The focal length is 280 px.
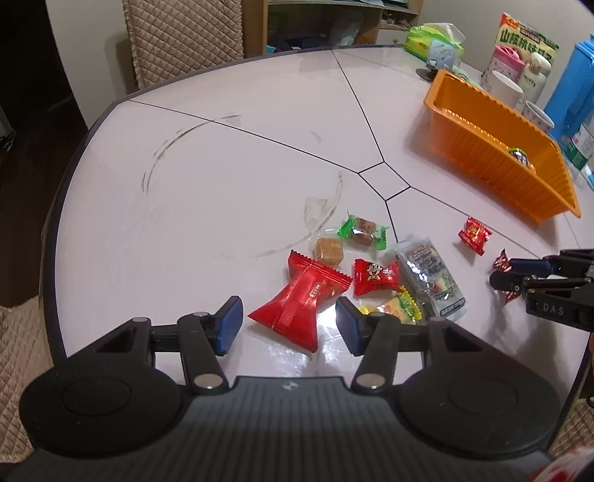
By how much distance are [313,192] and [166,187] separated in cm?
15.4

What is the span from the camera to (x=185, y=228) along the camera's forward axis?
0.24m

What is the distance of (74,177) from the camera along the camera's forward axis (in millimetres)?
277

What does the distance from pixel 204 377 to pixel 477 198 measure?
0.36m

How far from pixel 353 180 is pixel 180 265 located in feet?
0.64

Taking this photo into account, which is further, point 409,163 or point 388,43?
point 388,43

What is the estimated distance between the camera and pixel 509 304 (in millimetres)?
217

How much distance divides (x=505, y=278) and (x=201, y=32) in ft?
3.66

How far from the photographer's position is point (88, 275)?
0.21 m

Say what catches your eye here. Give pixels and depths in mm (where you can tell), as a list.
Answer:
- small red candy (375, 276): 210 mm
- tabletop (223, 178): 281 mm
- orange tray (493, 148): 256 mm
- white bottle (534, 76)
- large red packet (301, 299): 182 mm

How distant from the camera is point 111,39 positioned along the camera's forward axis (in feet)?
2.50

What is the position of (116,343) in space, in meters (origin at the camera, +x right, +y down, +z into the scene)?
(-0.058, 0.036, 0.074)

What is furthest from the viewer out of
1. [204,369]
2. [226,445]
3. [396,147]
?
[396,147]

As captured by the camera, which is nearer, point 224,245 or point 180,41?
point 224,245

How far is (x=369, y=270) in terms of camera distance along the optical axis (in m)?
0.22

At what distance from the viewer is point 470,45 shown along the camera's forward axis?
89.4 cm

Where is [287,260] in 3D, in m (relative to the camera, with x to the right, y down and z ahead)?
(-0.002, 0.022, 0.234)

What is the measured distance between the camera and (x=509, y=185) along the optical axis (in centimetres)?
28.4
